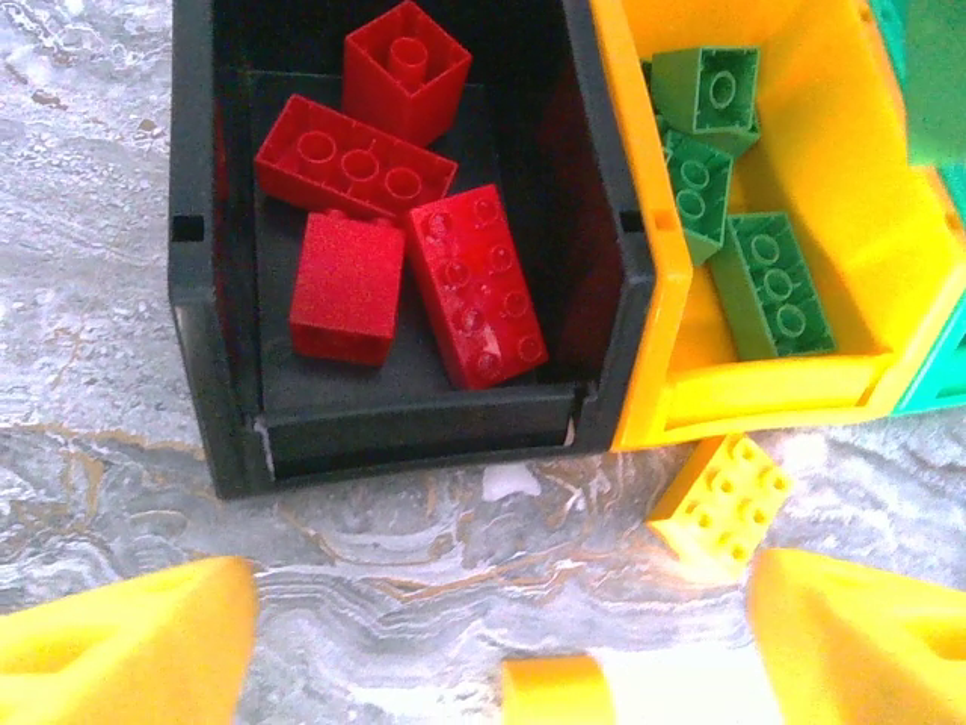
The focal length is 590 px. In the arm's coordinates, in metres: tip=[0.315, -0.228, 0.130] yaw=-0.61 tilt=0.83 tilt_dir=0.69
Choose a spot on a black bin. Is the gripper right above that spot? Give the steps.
Black bin: at (287, 419)
Where the gripper would land: (401, 582)
Gap right in the picture ~ -0.039 m
Gap up in the picture ~ 0.041 m
Picture right, in the arm's axes = (cos(yaw), sin(yaw)) = (cos(-0.61), sin(-0.61)) = (0.820, -0.573)
Picture up, in the arm's axes = (-sin(yaw), cos(yaw)) = (0.573, 0.820)
Move = gap right * picture right + gap up * picture up = -0.039 * (0.820, -0.573) + 0.041 * (0.573, 0.820) = (-0.008, 0.056) m
Target = tip + move = (0.315, -0.228) + (-0.008, 0.056) = (0.307, -0.172) m
Length of the move = sqrt((-0.008)**2 + 0.056**2) = 0.057 m
Lined up (within 0.02 m)? 0.057 >= 0.02, so no
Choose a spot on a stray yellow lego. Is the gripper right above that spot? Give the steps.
Stray yellow lego: at (716, 512)
Where the gripper would land: (401, 582)
Gap right in the picture ~ 0.108 m
Gap up in the picture ~ 0.023 m
Picture right, in the arm's axes = (cos(yaw), sin(yaw)) = (cos(-0.61), sin(-0.61)) = (0.820, -0.573)
Picture up, in the arm's axes = (-sin(yaw), cos(yaw)) = (0.573, 0.820)
Move = gap right * picture right + gap up * picture up = 0.108 * (0.820, -0.573) + 0.023 * (0.573, 0.820) = (0.102, -0.043) m
Target = tip + move = (0.315, -0.228) + (0.102, -0.043) = (0.417, -0.271) m
Length of the move = sqrt(0.102**2 + (-0.043)**2) = 0.111 m
Lined up (within 0.02 m)? 0.111 >= 0.02, so no
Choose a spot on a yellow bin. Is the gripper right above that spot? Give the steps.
Yellow bin: at (880, 237)
Where the gripper would land: (401, 582)
Gap right in the picture ~ 0.163 m
Gap up in the picture ~ 0.120 m
Picture right, in the arm's axes = (cos(yaw), sin(yaw)) = (cos(-0.61), sin(-0.61)) = (0.820, -0.573)
Picture up, in the arm's axes = (-sin(yaw), cos(yaw)) = (0.573, 0.820)
Move = gap right * picture right + gap up * picture up = 0.163 * (0.820, -0.573) + 0.120 * (0.573, 0.820) = (0.202, 0.005) m
Target = tip + move = (0.315, -0.228) + (0.202, 0.005) = (0.517, -0.223) m
Length of the move = sqrt(0.202**2 + 0.005**2) = 0.202 m
Lined up (within 0.02 m)? 0.202 >= 0.02, so no
